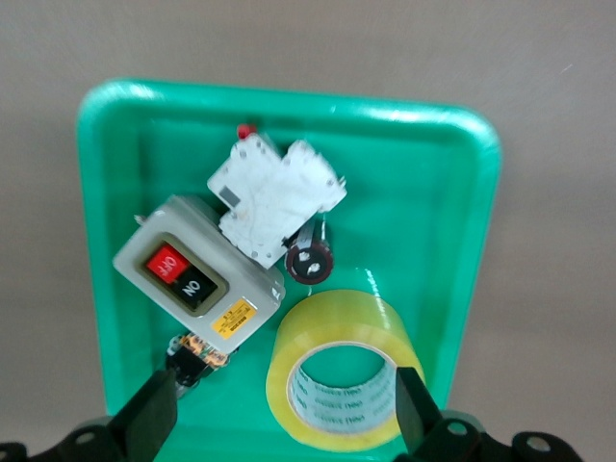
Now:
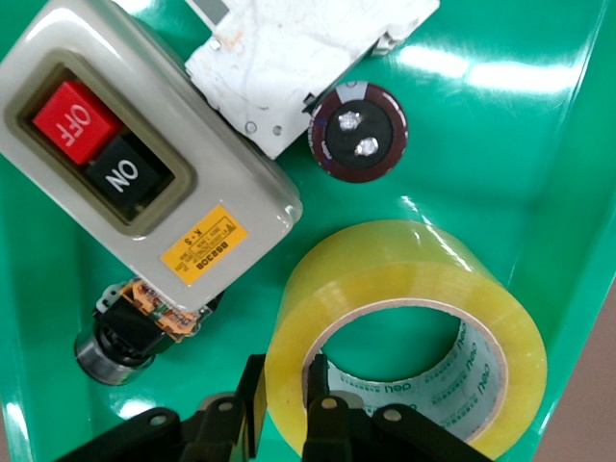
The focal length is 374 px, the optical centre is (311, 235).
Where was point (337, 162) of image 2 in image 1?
[299, 276]
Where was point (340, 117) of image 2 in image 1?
[299, 255]
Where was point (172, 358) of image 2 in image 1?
[210, 380]
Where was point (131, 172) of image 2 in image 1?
[196, 286]
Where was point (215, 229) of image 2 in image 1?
[239, 310]
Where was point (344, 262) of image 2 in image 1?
[309, 321]
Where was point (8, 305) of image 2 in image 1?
[115, 354]
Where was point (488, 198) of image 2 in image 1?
[396, 272]
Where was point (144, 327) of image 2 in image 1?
[196, 363]
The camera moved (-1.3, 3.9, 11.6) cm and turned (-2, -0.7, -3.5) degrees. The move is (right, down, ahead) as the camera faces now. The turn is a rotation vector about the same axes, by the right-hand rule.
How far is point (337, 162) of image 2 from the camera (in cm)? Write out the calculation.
Match in image 1: (299, 276)
Lens distortion: small
Without the rotation = (299, 276) rotated by (2, 0.7, 3.5) degrees = (302, 262)
Disparity in y = 262 − 162 = 100 px
Pixels from centre = 262 − 235 = 27 px
Depth = (focal length × move down − pixels from centre × move ahead) / disparity = (374 × 3.9 − 27 × 11.6) / 100 = (1458.6 − 313.2) / 100 = 1145.4 / 100 = 11.5 cm
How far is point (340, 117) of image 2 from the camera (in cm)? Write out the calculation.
Match in image 1: (299, 255)
Lens distortion: small
Without the rotation = (299, 255) rotated by (2, 0.7, 3.5) degrees = (303, 241)
Disparity in y = 241 − 117 = 124 px
Pixels from centre = 241 − 235 = 6 px
Depth = (focal length × move down − pixels from centre × move ahead) / disparity = (374 × 3.9 − 6 × 11.6) / 124 = (1458.6 − 69.6) / 124 = 1389 / 124 = 11.2 cm
